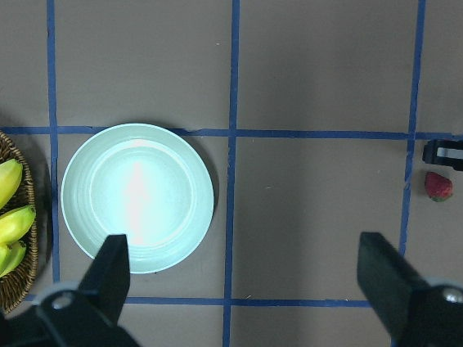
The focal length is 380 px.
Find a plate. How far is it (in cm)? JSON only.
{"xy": [137, 182], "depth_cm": 51.4}
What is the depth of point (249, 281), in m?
0.532
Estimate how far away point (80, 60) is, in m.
0.502
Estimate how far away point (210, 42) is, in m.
0.500
